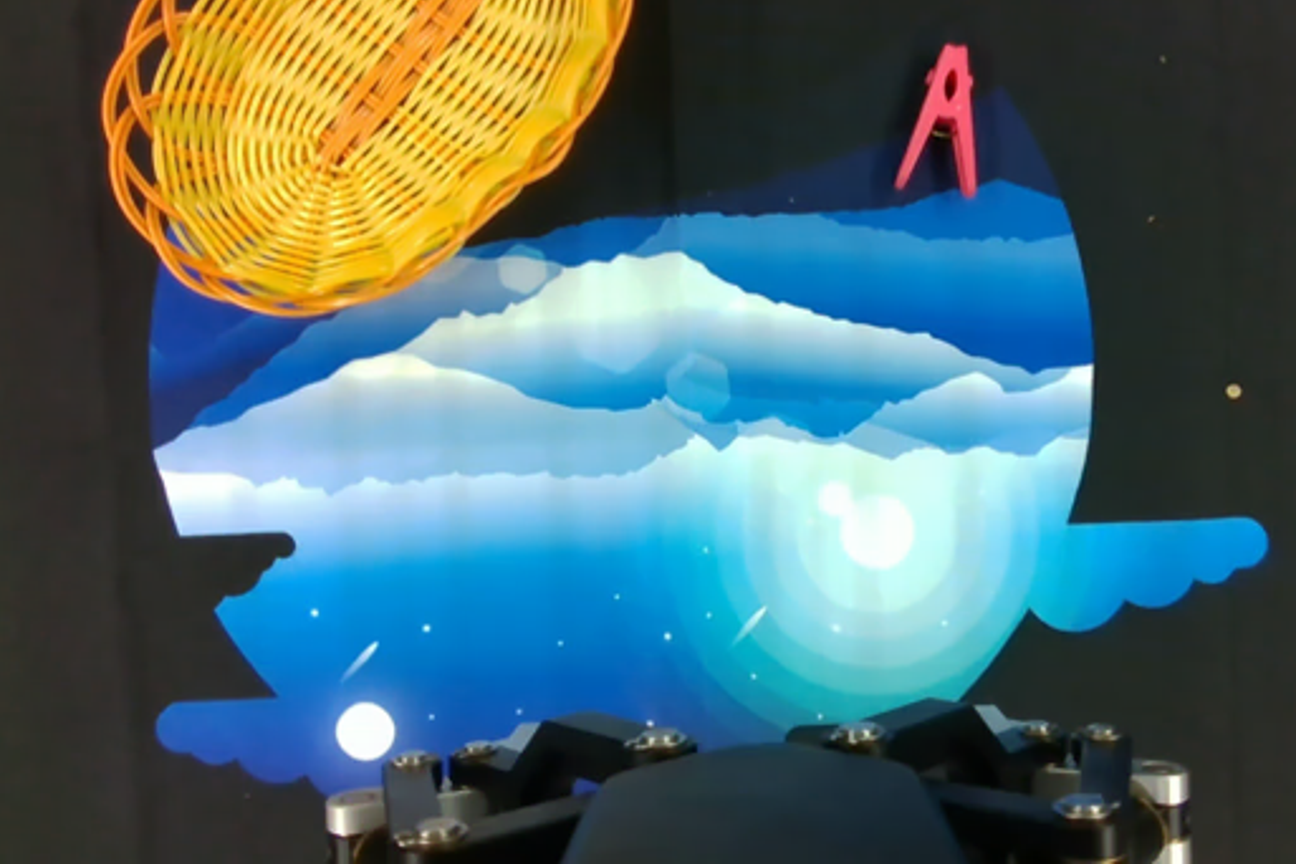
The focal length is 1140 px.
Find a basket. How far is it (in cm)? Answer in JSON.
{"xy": [380, 84], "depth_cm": 43.4}
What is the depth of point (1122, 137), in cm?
44.6
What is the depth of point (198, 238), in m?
0.415
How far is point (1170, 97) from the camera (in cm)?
44.5
